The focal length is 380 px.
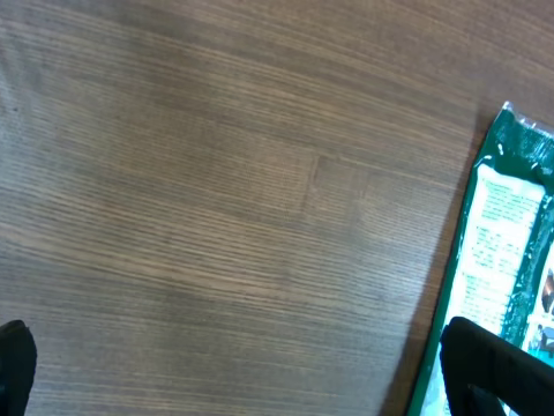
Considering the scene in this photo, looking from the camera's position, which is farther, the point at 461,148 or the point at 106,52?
the point at 461,148

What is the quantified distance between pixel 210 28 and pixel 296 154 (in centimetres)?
9.1

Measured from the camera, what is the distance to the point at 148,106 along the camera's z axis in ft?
0.682

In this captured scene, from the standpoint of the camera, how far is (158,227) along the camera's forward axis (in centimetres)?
21.0

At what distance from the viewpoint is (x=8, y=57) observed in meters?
0.185

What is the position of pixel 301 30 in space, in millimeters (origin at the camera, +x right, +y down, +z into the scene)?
(15, -111, 237)

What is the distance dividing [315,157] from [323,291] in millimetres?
86

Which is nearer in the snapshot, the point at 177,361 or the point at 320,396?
the point at 177,361

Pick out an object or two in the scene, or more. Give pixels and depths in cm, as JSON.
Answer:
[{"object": "flat green glove packet", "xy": [538, 231], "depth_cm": 28.1}]

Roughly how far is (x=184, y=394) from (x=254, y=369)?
0.146 ft

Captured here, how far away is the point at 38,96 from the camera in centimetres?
18.9

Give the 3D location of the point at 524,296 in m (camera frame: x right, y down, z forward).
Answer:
(0.174, 0.062, 0.277)

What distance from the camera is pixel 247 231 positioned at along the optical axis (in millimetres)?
227

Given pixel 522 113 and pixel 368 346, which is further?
pixel 522 113

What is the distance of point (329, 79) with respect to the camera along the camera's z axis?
243 mm

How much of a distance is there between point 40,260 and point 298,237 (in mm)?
148

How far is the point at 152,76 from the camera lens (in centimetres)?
20.8

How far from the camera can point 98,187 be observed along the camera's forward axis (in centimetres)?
20.0
